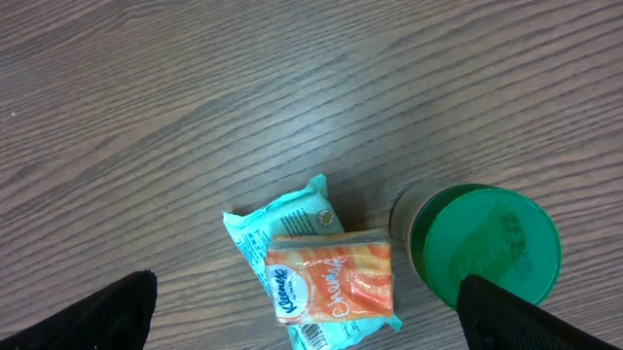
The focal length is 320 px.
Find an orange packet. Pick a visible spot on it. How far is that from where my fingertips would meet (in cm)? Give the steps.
Where the fingertips would meet: pixel (308, 289), depth ≈ 9.5 cm
Orange packet: pixel (327, 270), depth ≈ 18.7 cm
Forward = object depth − fingertip depth = 18.7 − 9.5 = 9.2 cm
Right of the fingertips ≈ 1.1 cm
Down from the fingertips ≈ 2.3 cm
Distance = √(forward² + right² + down²) = √(9.2² + 1.1² + 2.3²) = 9.5 cm
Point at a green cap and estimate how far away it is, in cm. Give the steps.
Location: (492, 237)
Edges: (424, 251), (560, 243)
Apparent size = √((560 − 424)² + (251 − 243)²) = 136 px
Real size ≈ 6.5 cm
Depth = focal length × real size / apparent size = 320 × 6.5 / 136 = 15.3 cm
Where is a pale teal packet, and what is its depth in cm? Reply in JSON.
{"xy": [299, 214], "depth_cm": 20.8}
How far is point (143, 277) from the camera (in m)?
0.089
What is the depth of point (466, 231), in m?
0.153
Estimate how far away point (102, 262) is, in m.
0.251
